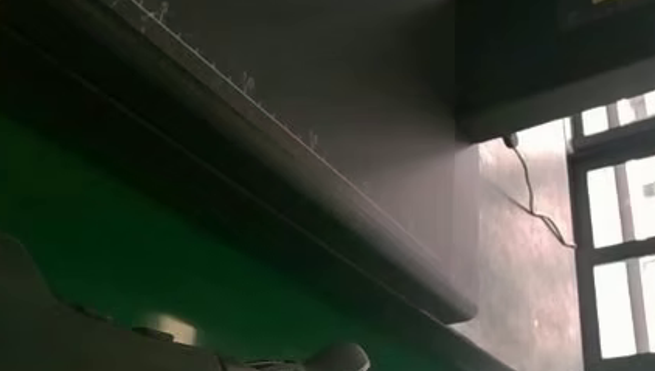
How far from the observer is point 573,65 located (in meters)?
0.447

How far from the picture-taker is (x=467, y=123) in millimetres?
489

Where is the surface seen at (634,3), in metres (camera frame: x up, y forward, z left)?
(0.126, 0.438, -0.210)

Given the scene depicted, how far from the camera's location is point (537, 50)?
47.2 centimetres

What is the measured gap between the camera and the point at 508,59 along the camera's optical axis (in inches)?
19.10

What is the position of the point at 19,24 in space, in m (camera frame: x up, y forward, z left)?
(0.054, 0.251, 0.103)

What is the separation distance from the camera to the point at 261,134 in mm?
307

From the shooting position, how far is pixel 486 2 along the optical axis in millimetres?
525

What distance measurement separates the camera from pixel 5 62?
0.869ft

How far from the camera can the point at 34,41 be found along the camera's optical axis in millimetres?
257

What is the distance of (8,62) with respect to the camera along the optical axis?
0.869 feet
